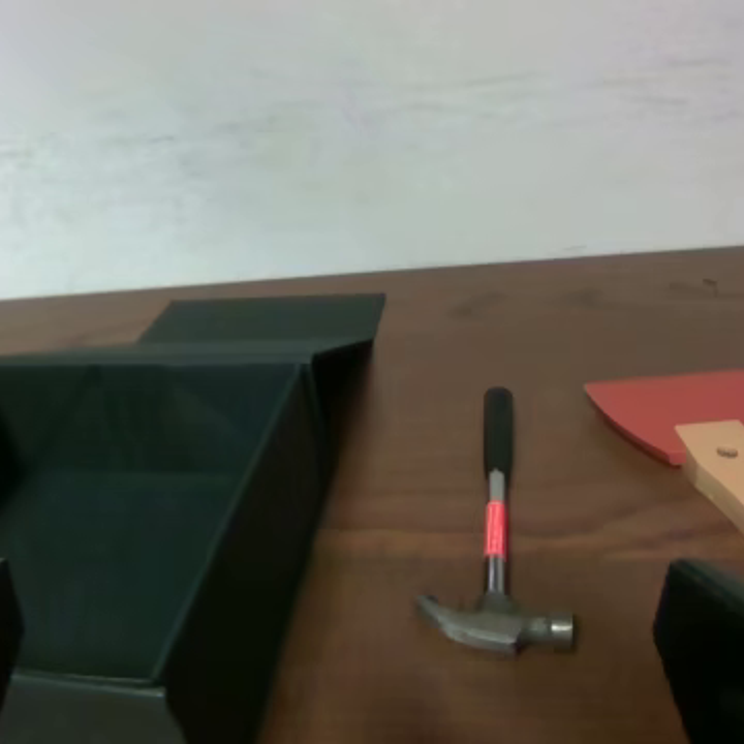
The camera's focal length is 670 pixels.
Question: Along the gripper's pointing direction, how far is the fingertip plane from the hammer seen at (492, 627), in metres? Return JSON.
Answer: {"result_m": 0.131}

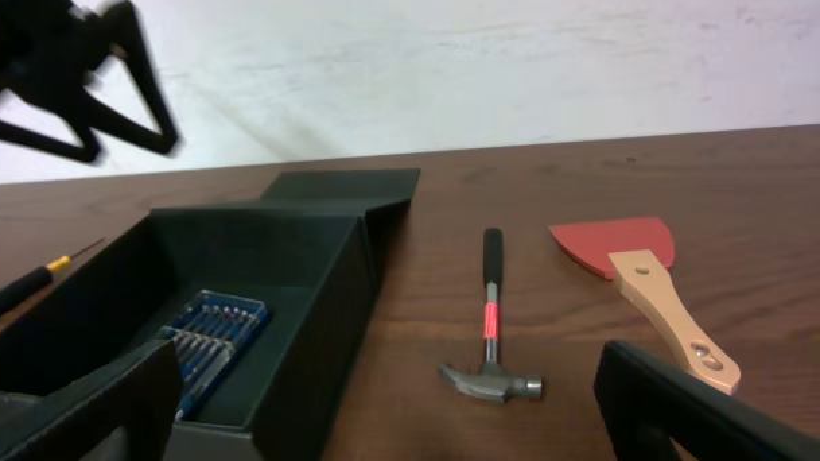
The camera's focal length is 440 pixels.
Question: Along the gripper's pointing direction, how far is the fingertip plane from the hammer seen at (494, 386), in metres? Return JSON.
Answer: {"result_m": 0.129}

